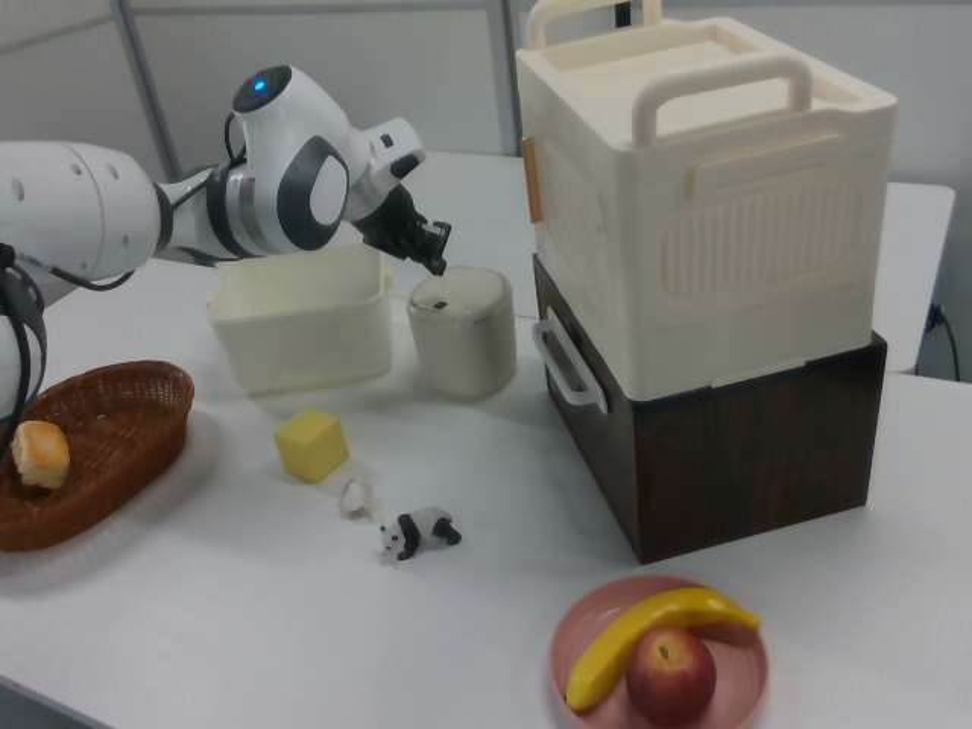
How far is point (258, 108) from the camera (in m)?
0.884
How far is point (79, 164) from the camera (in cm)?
68.0
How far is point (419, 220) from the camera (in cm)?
108.1
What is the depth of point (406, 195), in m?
1.060
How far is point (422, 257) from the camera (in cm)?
113.8
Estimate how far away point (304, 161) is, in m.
0.893
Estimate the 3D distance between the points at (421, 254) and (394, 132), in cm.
16.5
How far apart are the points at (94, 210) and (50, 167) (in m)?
0.041
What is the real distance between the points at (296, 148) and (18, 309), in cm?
37.0
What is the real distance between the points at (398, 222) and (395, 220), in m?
0.005
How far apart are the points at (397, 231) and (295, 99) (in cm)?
21.4
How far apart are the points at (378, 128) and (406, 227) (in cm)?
11.7
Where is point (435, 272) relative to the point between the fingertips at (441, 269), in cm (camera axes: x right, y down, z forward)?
-0.7, 0.5, -1.1
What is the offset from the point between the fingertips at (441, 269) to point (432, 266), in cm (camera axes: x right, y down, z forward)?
-1.0, -0.1, -2.7
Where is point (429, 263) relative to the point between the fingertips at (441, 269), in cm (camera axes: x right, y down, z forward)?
-1.4, -0.4, -3.3
